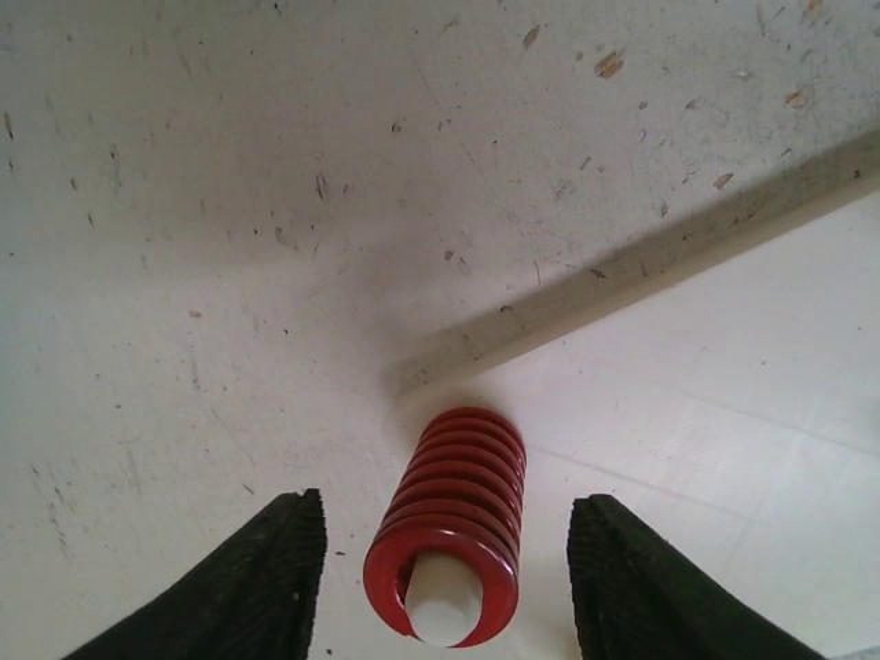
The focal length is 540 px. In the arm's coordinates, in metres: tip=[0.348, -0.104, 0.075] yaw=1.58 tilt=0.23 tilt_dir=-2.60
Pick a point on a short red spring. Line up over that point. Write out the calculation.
Short red spring: at (457, 502)
Spot straight below the gripper: (453, 519)
Offset right in the picture ≈ 0.000 m
Offset up in the picture ≈ 0.000 m
Picture right, in the arm's axes = (cos(yaw), sin(yaw)) = (cos(1.58), sin(1.58)) = (-0.009, 1.000)
Picture up, in the arm's axes = (-sin(yaw), cos(yaw)) = (-1.000, -0.009)
Move = offset right × picture right + offset up × picture up = 0.000 × (-0.009, 1.000) + 0.000 × (-1.000, -0.009) = (0.000, 0.000) m
Goal = tip + move = (0.348, -0.104) + (0.000, 0.000) = (0.348, -0.104) m
Length of the move = √(0.000² + 0.000²) = 0.000 m
Already lined up (within 0.02 m)? 0.000 < 0.02, so yes
